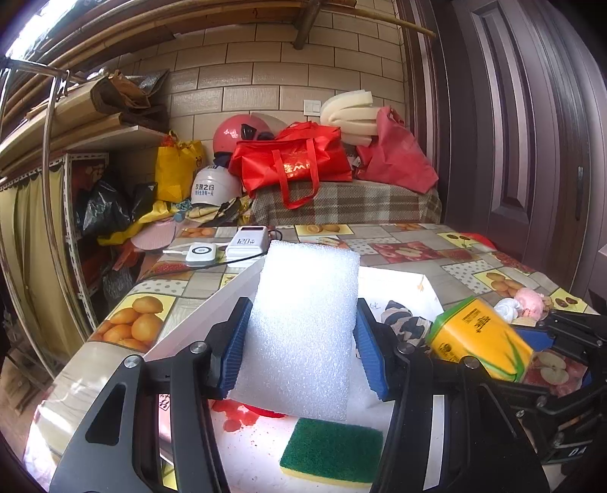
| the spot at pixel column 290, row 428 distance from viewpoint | 13.6 cm |
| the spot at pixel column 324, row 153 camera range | 71.9 cm |
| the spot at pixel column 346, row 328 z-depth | 10.2 cm |
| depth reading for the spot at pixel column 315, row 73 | 91.7 cm |
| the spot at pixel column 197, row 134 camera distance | 94.0 cm |
